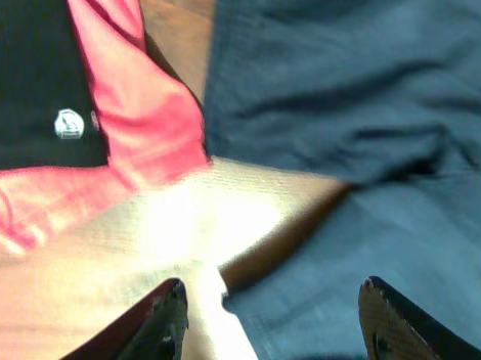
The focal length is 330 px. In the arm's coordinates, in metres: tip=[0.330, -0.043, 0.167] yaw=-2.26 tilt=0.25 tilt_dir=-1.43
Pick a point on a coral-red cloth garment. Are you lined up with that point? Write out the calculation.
Coral-red cloth garment: at (22, 205)
Going straight down, the gripper lands at: (235, 159)
Error right in the picture ≈ -0.160 m
Error up in the picture ≈ -0.031 m
Picture right, in the arm's axes = (cos(yaw), sin(yaw)) = (cos(-2.26), sin(-2.26)) = (-0.636, -0.772)
Picture up, in the arm's axes = (-sin(yaw), cos(yaw)) = (0.772, -0.636)
Move = error right × picture right + error up × picture up = -0.160 × (-0.636, -0.772) + (-0.031) × (0.772, -0.636) = (0.078, 0.143) m
Goal = tip + move = (0.330, -0.043) + (0.078, 0.143) = (0.408, 0.100) m
Distance to move = √(0.078² + 0.143²) = 0.163 m
Lined up (within 0.02 m)? 0.163 ≥ 0.02, so no
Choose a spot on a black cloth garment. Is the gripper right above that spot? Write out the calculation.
Black cloth garment: at (19, 125)
Going straight down, the gripper lands at: (235, 159)
Error right in the picture ≈ -0.144 m
Error up in the picture ≈ 0.030 m
Picture right, in the arm's axes = (cos(yaw), sin(yaw)) = (cos(-2.26), sin(-2.26)) = (-0.636, -0.772)
Picture up, in the arm's axes = (-sin(yaw), cos(yaw)) = (0.772, -0.636)
Move = error right × picture right + error up × picture up = -0.144 × (-0.636, -0.772) + 0.030 × (0.772, -0.636) = (0.115, 0.092) m
Goal = tip + move = (0.330, -0.043) + (0.115, 0.092) = (0.445, 0.049) m
Distance to move = √(0.115² + 0.092²) = 0.147 m
Lined up (within 0.02 m)? 0.147 ≥ 0.02, so no
